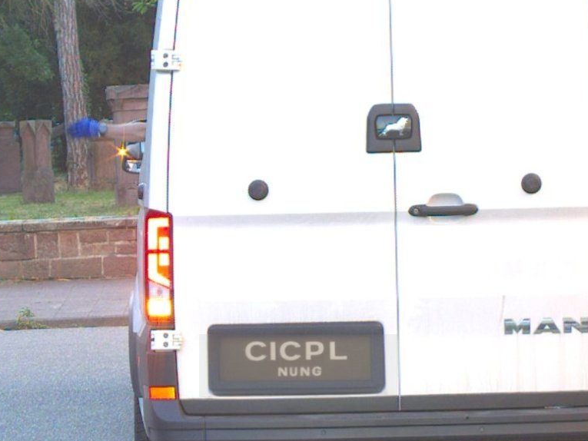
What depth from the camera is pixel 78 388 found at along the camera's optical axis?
16.4 m

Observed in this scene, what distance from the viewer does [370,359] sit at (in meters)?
9.72

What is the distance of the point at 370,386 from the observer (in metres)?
9.76

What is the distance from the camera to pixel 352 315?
9754 mm

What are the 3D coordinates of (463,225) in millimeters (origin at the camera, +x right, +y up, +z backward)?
(623, -17, -9735)

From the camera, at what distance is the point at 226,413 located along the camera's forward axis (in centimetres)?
975

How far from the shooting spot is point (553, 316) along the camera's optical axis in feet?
31.9

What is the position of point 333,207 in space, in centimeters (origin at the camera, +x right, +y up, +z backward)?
(15, 5, -973)

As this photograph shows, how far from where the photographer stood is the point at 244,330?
973 centimetres

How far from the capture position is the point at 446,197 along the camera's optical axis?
968 cm

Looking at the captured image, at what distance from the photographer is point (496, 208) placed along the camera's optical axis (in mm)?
9749
